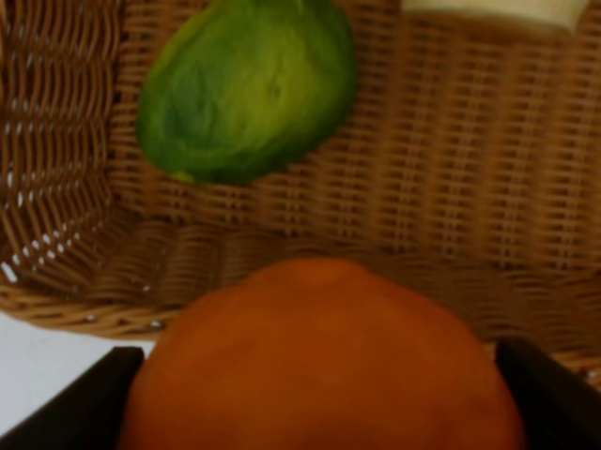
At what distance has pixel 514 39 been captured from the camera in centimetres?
22.7

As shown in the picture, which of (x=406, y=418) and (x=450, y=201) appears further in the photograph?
(x=450, y=201)

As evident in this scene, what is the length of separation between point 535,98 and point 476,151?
1.26 inches

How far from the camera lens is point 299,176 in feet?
0.804

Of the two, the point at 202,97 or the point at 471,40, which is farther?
the point at 471,40

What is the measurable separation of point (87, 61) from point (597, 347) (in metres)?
0.223

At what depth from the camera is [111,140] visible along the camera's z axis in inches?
9.55

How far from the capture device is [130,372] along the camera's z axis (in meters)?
0.110

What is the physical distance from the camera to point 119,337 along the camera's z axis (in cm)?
20.1

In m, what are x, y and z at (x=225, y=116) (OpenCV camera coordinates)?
(-0.025, -0.039, 0.195)

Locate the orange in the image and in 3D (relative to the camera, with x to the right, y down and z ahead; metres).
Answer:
[324,367], at (0.004, 0.020, 0.084)

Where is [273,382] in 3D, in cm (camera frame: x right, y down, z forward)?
(-0.4, 2.2, 8.2)

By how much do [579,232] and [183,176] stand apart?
17.3 centimetres

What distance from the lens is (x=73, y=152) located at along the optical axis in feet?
0.736

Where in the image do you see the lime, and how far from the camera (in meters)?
(249, 89), 0.191 meters

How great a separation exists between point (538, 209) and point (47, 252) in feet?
0.657

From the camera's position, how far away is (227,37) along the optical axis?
0.632 ft

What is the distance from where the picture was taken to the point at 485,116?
242 mm

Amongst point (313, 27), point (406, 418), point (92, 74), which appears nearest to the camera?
point (406, 418)
